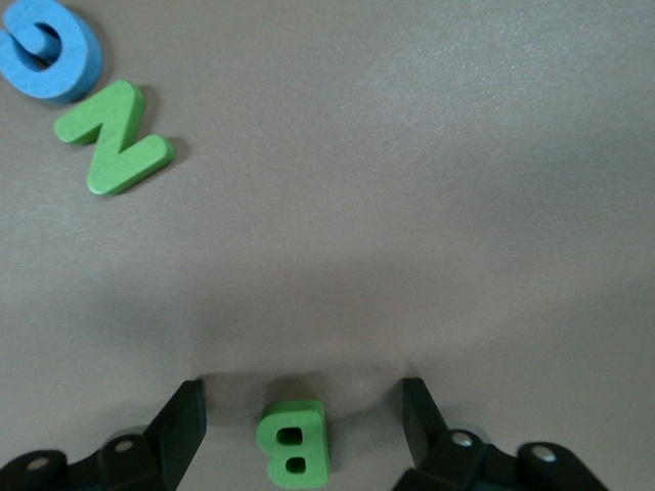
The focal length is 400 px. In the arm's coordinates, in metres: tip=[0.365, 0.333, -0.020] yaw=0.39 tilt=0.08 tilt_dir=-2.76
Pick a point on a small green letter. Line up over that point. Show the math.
Small green letter: at (292, 435)
Where the gripper would land: (303, 391)
Gap right in the picture ≈ -0.002 m
Gap up in the picture ≈ -0.009 m
Picture right, in the arm's axes = (cos(yaw), sin(yaw)) = (cos(0.39), sin(0.39)) = (0.925, 0.380)
Picture up, in the arm's axes = (-sin(yaw), cos(yaw)) = (-0.380, 0.925)
Move = gap right × picture right + gap up × picture up = -0.002 × (0.925, 0.380) + (-0.009) × (-0.380, 0.925) = (0.002, -0.009) m
Goal = tip + move = (0.365, 0.333) + (0.002, -0.009) = (0.367, 0.324) m
Distance to move = √(0.002² + (-0.009)²) = 0.009 m
Already lined up (within 0.02 m)? 0.009 < 0.02, so yes
